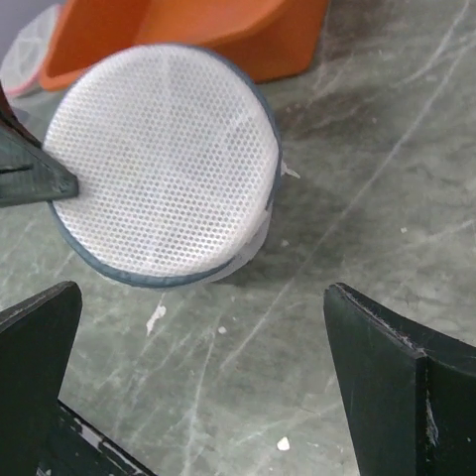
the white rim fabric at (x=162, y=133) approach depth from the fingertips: 0.148 metres
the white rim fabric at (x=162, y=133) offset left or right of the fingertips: 0.031 metres to the left
